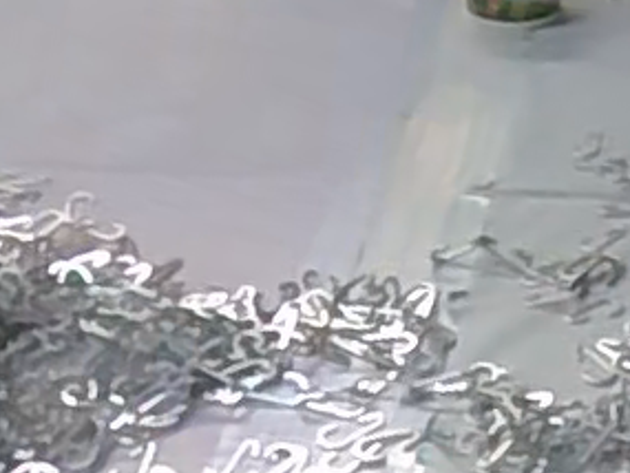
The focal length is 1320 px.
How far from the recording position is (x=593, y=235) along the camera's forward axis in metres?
0.842

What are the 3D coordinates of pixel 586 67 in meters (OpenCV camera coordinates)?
(0.221, -0.138, 1.069)

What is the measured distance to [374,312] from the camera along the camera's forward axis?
0.781 meters

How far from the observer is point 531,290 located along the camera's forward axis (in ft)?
2.585

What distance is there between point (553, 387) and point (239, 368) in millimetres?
175

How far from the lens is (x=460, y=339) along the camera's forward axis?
29.77 inches

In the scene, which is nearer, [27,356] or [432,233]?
[27,356]

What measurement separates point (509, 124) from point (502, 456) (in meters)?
0.388

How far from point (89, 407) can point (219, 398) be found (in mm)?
68

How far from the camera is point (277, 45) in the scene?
1.180m

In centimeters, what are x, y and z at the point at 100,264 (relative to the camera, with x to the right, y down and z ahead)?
(-13.2, 1.8, 84.6)

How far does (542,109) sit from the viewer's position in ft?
3.303

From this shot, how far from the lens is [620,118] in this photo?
38.63 inches

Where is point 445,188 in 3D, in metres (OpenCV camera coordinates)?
(0.089, -0.033, 0.908)

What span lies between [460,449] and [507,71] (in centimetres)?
48.5

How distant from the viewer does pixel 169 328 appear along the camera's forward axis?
0.755 metres

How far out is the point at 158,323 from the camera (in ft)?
2.479

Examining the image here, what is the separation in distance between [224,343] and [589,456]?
0.726 feet

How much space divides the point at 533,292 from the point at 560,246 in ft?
0.188

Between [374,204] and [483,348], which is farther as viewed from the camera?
[374,204]
